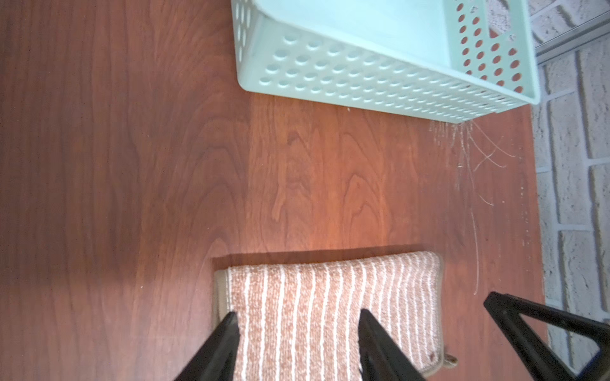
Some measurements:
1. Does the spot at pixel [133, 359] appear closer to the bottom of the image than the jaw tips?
yes
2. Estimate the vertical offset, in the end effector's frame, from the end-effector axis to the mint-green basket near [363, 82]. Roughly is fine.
9 cm up
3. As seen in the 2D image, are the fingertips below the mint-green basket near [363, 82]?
yes
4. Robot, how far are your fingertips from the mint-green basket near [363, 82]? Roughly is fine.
16 cm
